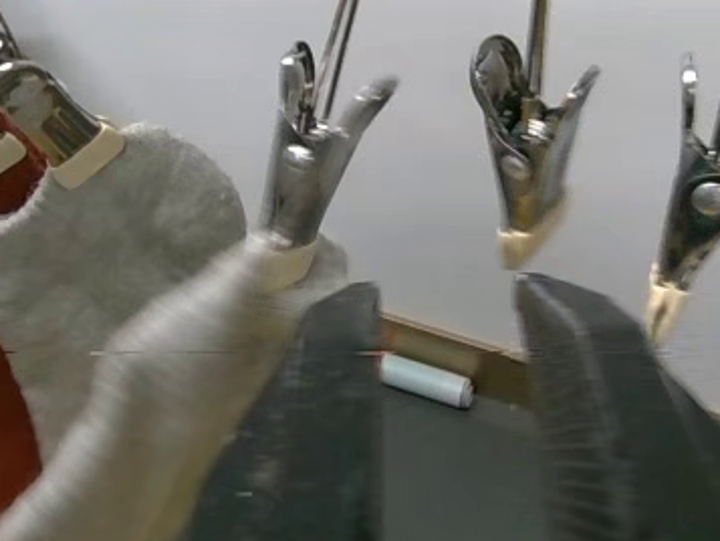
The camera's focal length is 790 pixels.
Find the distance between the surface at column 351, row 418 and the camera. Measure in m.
Roughly 0.072 metres.
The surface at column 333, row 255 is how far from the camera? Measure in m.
Roughly 0.180 metres.
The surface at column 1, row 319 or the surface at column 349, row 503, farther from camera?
The surface at column 1, row 319.
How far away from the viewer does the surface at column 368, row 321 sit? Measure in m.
Roughly 0.085 metres.
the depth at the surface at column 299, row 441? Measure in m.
Roughly 0.070 metres.
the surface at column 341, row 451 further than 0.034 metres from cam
Yes.
